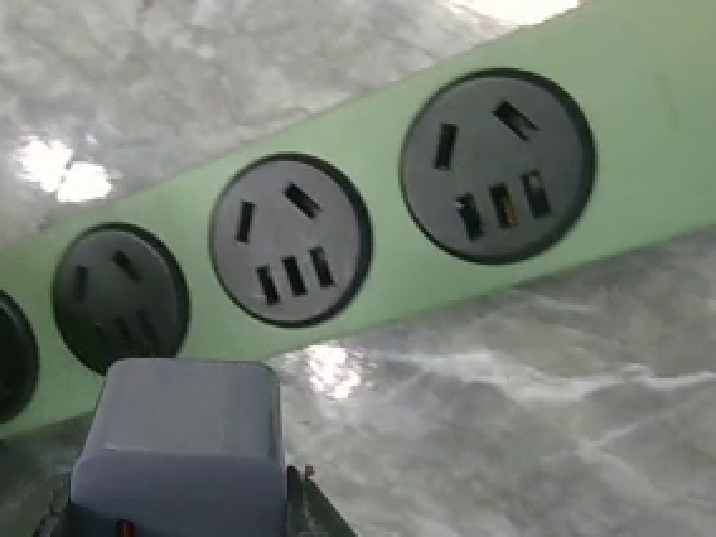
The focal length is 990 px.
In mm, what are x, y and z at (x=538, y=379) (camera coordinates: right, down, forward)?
(40, 25, 228)

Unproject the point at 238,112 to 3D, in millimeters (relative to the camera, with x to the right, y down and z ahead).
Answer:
(-30, -38, 245)

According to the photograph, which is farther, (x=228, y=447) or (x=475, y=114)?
(x=475, y=114)

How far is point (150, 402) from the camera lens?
13.6 centimetres

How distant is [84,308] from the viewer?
0.23m

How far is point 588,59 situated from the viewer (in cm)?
19.3

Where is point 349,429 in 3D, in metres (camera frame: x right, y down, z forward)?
(-0.002, 0.040, 0.243)

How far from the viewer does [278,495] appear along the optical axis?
126 mm

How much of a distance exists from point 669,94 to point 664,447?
77 millimetres

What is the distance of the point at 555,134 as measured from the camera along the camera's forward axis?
193 millimetres

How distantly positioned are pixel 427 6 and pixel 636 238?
7.3cm

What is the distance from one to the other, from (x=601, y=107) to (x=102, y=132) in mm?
129

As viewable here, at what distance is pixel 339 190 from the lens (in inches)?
8.13

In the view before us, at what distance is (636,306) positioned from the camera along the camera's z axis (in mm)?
221

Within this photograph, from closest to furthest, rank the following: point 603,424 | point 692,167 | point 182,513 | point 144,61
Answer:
point 182,513 → point 692,167 → point 603,424 → point 144,61

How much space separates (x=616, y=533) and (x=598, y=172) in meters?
0.08

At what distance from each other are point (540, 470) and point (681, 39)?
0.315ft

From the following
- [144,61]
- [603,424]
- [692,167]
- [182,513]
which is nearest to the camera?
[182,513]

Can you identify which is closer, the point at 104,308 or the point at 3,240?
the point at 104,308

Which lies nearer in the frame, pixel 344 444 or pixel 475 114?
pixel 475 114

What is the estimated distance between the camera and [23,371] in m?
0.23

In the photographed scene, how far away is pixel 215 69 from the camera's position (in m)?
0.25

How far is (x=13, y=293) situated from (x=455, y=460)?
4.50 inches
